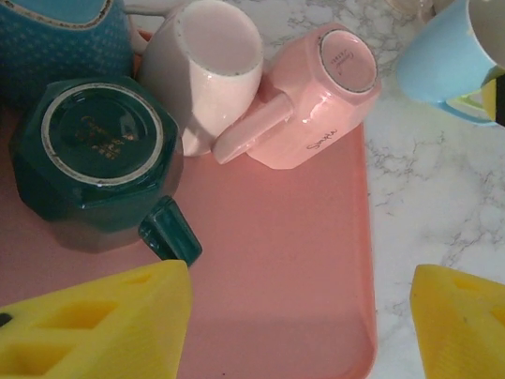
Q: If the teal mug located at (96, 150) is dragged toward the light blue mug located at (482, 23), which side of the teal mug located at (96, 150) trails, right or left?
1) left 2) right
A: 1
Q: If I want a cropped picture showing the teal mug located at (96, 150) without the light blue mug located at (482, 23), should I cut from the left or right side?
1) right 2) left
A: 1
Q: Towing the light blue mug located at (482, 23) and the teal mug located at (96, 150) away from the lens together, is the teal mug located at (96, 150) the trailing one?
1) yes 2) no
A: 1
